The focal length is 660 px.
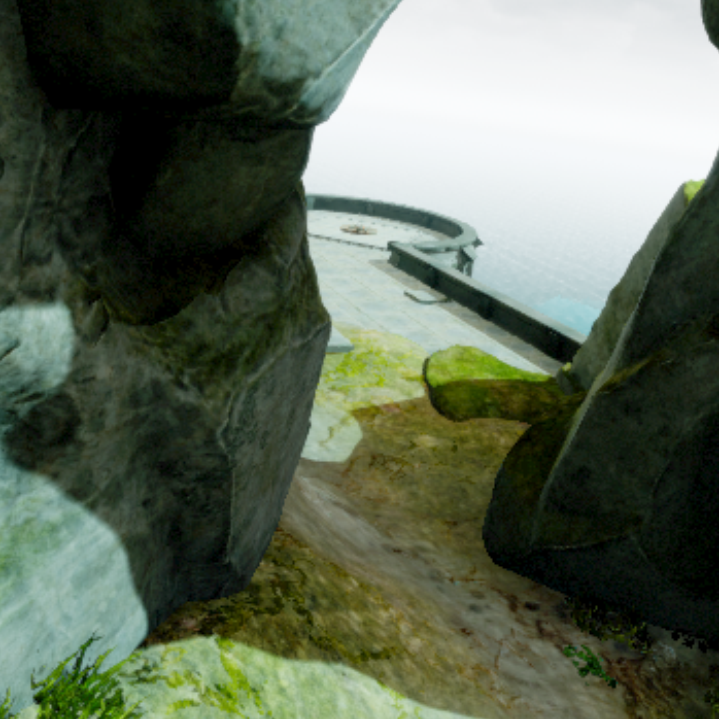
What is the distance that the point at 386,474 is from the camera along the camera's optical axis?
456 inches

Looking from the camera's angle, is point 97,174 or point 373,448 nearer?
point 97,174

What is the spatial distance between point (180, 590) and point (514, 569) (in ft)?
19.1

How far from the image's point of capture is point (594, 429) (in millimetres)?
8097

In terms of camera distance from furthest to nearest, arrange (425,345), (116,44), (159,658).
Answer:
(425,345) > (159,658) > (116,44)

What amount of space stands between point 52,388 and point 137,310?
0.69 m

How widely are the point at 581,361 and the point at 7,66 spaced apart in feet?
47.8

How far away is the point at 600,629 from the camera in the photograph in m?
8.02

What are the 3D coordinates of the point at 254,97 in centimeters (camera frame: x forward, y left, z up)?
(247, 37, 96)

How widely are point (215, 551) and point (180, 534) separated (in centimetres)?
30

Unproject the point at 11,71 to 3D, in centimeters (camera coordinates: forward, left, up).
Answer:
(234, 116, 97)

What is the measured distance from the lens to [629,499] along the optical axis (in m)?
7.80

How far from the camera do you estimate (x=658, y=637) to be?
823cm

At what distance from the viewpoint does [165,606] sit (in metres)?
4.60

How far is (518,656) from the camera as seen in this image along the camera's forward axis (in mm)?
7158

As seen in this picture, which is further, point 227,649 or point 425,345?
point 425,345

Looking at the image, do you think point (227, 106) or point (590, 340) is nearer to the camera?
point (227, 106)

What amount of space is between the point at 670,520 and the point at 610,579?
1140 mm

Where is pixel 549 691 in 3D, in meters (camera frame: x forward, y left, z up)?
(6.70, -2.00, -3.46)

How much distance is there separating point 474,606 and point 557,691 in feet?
4.86

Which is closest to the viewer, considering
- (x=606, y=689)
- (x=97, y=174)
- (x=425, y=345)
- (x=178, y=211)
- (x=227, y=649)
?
(x=97, y=174)

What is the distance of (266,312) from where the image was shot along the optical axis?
4.46 m

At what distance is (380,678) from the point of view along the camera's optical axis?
17.9 ft
